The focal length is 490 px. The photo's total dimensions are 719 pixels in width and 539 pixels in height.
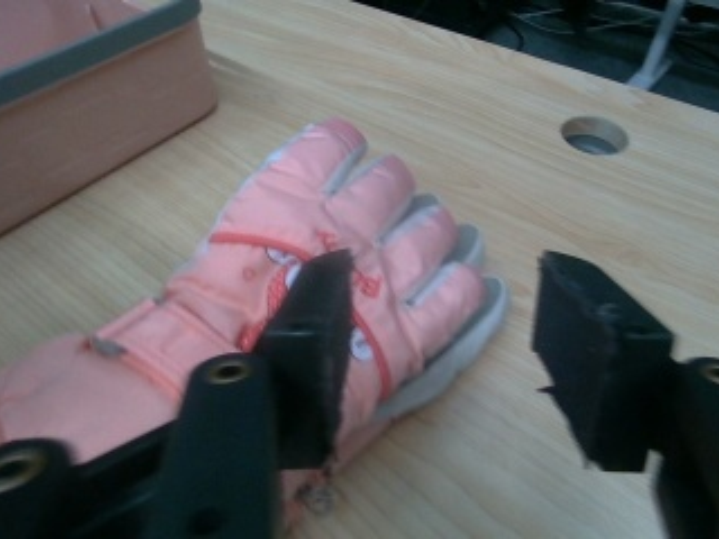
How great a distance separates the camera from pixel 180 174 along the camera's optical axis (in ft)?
1.157

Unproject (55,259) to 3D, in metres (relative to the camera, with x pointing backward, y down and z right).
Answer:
(-0.307, -0.006, -0.182)

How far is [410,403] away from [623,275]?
15.1cm

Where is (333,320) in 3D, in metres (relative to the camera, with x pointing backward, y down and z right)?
(-0.080, 0.008, -0.004)

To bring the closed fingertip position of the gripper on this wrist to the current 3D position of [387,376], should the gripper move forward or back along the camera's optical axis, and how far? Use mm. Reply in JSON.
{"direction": "forward", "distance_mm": 76}

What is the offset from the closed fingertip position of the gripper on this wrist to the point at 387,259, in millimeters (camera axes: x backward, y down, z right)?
(-100, -11, -5)

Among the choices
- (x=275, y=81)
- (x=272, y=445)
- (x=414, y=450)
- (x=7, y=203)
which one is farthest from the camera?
(x=275, y=81)

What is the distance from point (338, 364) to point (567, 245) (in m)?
0.244

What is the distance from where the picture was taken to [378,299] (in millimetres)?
193

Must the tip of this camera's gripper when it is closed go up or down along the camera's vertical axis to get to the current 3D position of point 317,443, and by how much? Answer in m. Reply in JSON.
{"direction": "down", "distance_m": 0.021}

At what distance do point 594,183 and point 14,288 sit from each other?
36.5cm

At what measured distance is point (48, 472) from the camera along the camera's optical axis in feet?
0.184

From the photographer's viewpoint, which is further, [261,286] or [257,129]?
[257,129]

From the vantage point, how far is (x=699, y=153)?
0.334 metres

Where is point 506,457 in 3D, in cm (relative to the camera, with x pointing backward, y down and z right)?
(-21.1, 8.3, 6.5)

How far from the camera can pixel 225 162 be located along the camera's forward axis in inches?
14.11

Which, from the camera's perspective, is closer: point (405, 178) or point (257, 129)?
point (405, 178)

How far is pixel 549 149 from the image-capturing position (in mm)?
347

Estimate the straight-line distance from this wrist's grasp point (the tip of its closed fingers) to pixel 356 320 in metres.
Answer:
0.077

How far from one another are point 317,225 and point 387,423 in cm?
9.2

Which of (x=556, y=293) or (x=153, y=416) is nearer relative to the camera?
(x=556, y=293)

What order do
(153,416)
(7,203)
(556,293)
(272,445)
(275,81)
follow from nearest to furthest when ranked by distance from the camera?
(272,445) < (556,293) < (153,416) < (7,203) < (275,81)

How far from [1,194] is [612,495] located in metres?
0.366

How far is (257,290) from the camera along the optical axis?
7.07 inches

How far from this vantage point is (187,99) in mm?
373

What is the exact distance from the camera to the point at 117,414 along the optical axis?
0.404 ft

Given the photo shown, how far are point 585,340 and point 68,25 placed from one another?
20.72 inches
